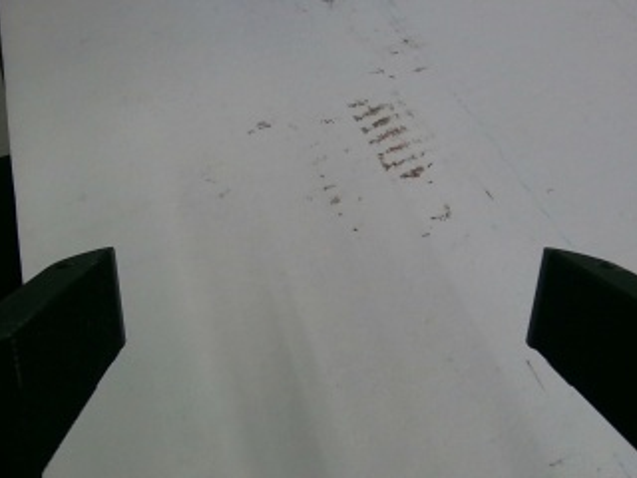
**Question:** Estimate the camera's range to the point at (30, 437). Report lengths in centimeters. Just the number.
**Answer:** 6.1

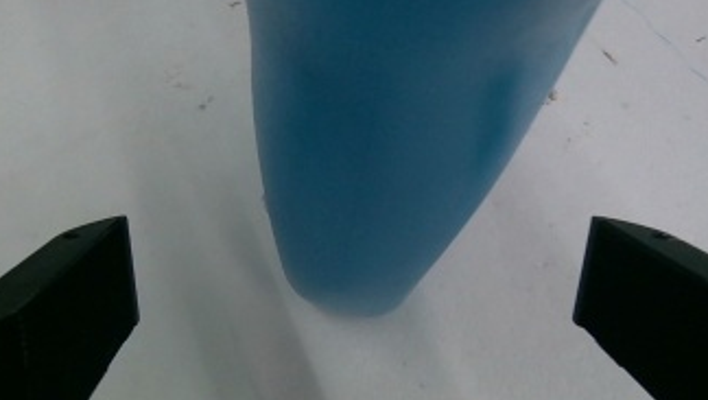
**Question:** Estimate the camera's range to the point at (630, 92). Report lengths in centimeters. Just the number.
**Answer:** 19.3

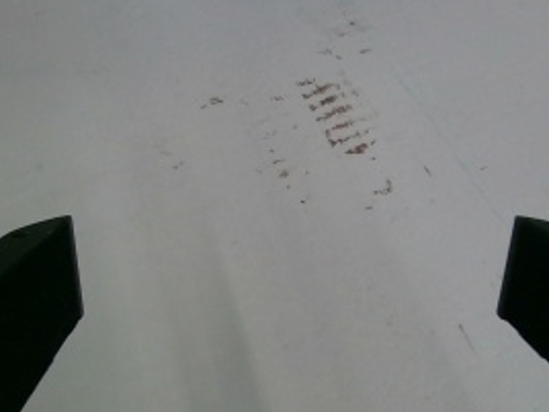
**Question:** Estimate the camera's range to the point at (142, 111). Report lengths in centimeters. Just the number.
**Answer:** 30.1

